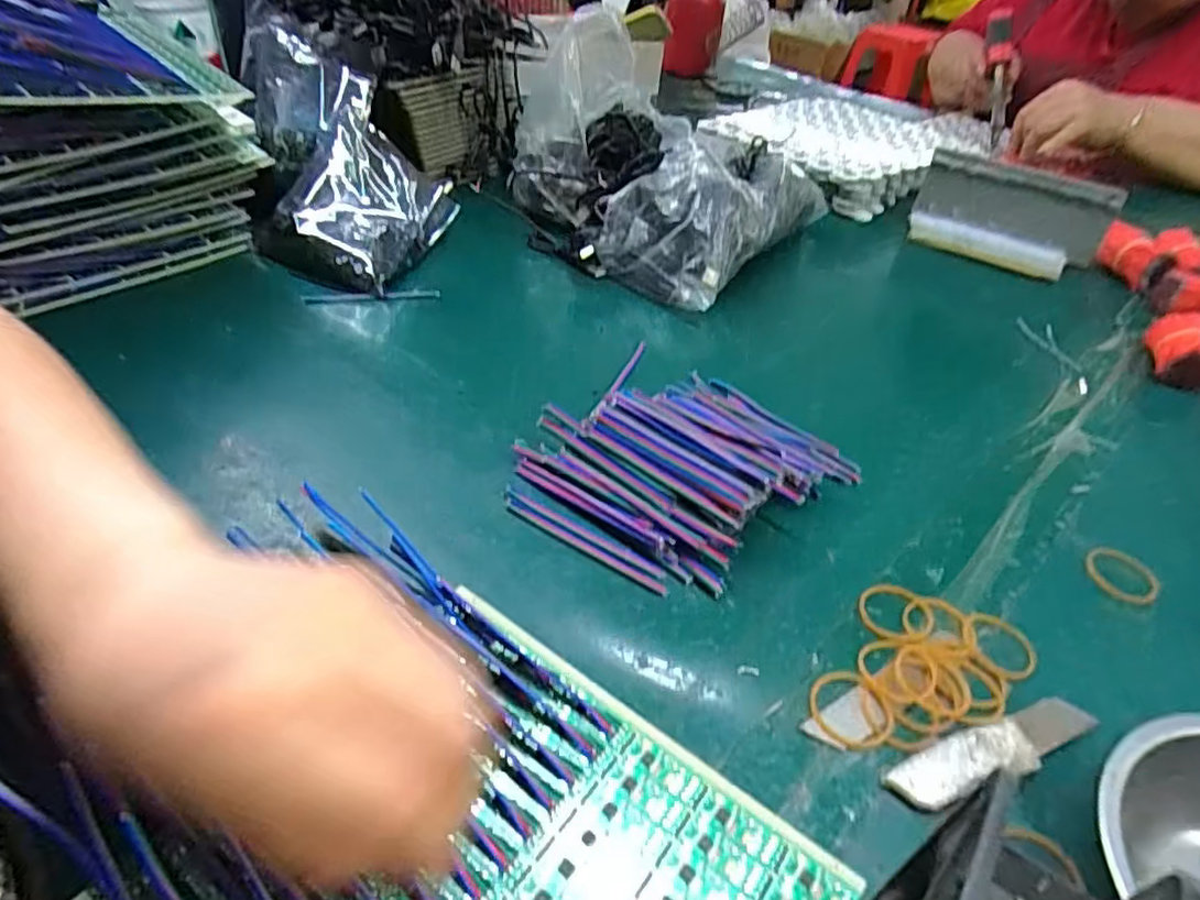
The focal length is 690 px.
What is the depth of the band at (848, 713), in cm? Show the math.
Edge pixels: (808, 736), (871, 694)
Real size ≈ 3.2 cm
Size in the image = √((871 − 808)² + (736 − 694)²) = 76 px
Distance from the camera = focal length × real size / size in the image = 690 × 3.2 / 76 = 29.1 cm
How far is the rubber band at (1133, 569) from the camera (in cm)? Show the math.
Edge pixels: (1084, 556), (1158, 597)
Real size ≈ 4.4 cm
Size in the image = √((1158 − 1084)² + (597 − 556)²) = 85 px
Distance from the camera = focal length × real size / size in the image = 690 × 4.4 / 85 = 35.7 cm
